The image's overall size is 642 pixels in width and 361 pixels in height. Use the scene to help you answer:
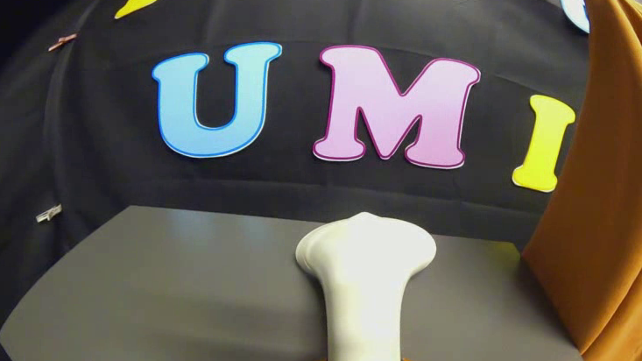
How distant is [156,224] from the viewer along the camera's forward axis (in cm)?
30.8

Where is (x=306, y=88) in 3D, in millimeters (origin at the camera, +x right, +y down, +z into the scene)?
(-39, -235, 603)

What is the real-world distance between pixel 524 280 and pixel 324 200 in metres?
0.52

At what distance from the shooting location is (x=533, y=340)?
0.416ft

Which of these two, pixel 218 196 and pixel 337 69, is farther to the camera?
pixel 218 196

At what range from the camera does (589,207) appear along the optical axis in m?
0.14

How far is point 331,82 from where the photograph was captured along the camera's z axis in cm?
59.8

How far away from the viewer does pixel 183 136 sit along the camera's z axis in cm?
63.3

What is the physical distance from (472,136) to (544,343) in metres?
0.59

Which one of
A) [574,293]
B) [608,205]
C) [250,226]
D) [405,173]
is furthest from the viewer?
[405,173]

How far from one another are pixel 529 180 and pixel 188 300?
814mm

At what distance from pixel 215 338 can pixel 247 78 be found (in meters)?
0.59

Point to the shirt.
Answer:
[641,197]

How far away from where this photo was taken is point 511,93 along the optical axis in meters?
0.57

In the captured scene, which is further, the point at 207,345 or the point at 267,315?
the point at 267,315

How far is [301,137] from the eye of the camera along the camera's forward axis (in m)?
0.64

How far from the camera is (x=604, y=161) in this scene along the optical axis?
120 mm

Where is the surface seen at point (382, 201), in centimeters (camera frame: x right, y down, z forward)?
(14.7, 5.5, 68.0)

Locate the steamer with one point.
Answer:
[363,301]
